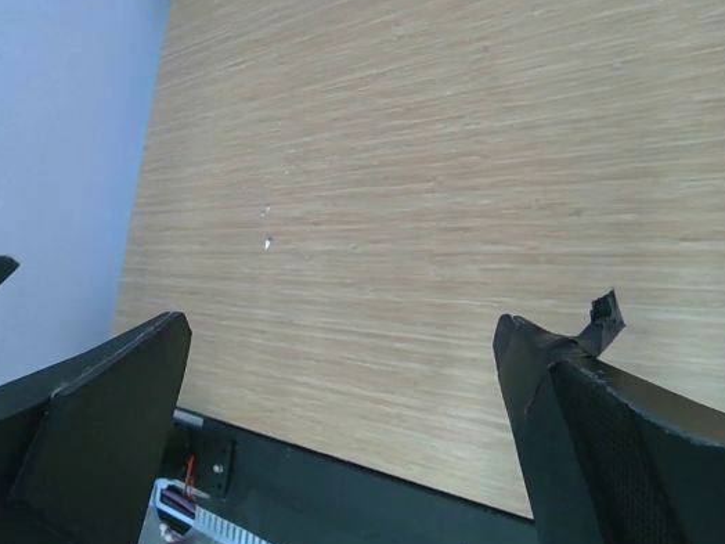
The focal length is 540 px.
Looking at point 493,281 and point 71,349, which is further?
point 71,349

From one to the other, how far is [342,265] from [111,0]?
0.701m

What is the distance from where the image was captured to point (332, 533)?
21.25 inches

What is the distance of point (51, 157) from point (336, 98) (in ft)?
1.699

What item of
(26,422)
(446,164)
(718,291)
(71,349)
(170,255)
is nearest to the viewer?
(26,422)

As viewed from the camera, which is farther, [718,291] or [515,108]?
[515,108]

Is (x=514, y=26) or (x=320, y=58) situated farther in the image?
(x=320, y=58)

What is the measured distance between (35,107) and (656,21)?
2.783 feet

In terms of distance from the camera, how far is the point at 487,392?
46.8 centimetres

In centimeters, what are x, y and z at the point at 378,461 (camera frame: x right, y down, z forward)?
(1.5, 18.1, 52.5)

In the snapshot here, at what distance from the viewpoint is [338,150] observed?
61.3cm

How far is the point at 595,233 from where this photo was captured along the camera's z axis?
0.431m

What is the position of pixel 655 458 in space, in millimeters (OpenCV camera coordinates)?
(38, 24, 72)

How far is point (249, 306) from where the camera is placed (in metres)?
0.668

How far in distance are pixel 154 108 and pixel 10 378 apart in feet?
1.578

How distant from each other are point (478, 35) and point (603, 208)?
0.217 meters

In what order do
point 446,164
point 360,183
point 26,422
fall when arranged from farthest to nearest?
point 360,183 > point 446,164 > point 26,422

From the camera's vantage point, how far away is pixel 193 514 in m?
0.672

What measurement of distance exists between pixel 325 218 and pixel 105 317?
1.743 ft

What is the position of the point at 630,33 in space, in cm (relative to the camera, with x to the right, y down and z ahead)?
(21.7, -19.3, 43.4)

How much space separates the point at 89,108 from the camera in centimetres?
88.7

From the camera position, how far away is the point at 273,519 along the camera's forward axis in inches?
23.17

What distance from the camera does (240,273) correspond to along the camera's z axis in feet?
2.259
